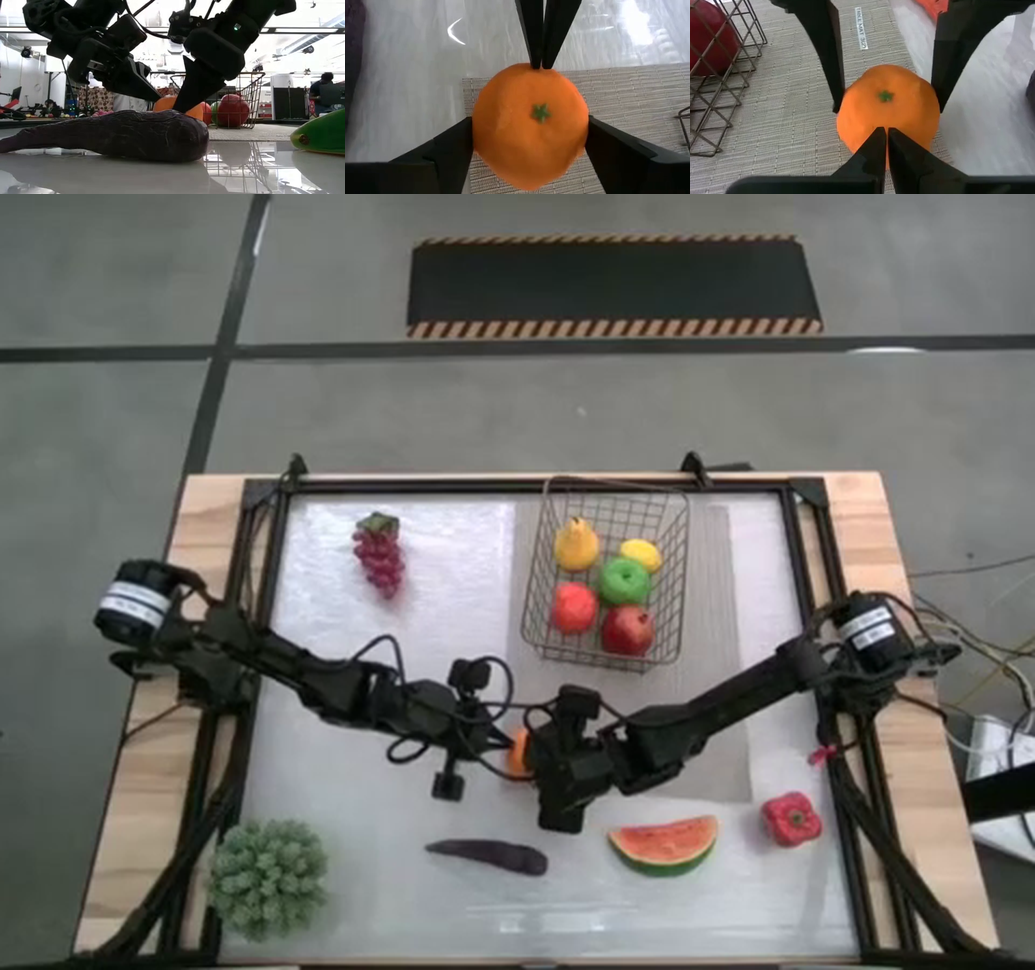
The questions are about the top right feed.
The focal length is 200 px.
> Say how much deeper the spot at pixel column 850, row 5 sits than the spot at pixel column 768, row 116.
10.7 centimetres
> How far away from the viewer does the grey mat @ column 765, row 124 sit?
18.5 centimetres
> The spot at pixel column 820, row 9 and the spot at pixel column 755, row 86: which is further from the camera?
the spot at pixel column 755, row 86
